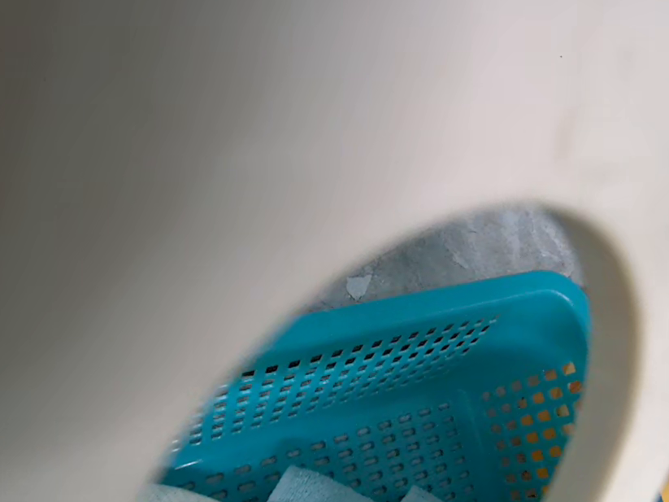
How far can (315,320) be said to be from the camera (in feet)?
0.790

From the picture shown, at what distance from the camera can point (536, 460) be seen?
31.4 cm

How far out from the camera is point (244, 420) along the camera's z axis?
0.952 feet

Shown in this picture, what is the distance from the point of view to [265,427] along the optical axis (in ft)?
1.012

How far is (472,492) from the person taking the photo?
338 mm

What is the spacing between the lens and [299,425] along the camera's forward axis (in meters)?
0.320

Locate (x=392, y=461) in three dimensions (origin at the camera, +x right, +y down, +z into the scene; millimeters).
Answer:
(37, 126, 331)

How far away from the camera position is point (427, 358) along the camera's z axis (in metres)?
0.311

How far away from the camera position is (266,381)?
25.6 cm

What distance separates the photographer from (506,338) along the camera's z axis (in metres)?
0.311
